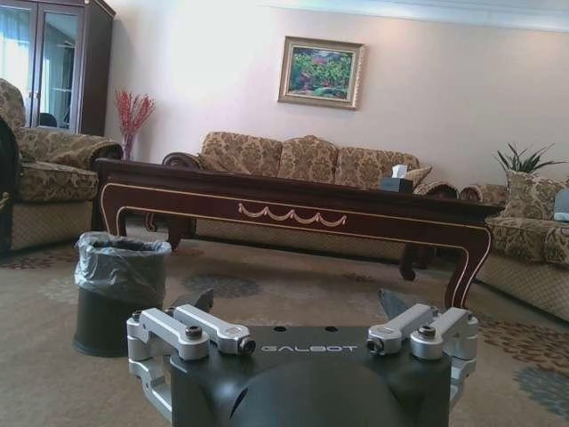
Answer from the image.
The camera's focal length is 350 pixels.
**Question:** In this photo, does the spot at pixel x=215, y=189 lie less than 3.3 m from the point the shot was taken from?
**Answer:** yes

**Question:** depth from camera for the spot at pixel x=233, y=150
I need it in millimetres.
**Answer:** 3243

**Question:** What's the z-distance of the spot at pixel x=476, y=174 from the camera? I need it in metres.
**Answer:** 3.441

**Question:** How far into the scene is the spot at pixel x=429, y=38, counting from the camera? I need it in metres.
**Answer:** 3.411

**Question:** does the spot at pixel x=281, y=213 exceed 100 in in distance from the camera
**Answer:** no

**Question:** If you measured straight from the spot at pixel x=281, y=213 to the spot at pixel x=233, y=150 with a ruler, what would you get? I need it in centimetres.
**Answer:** 192.6

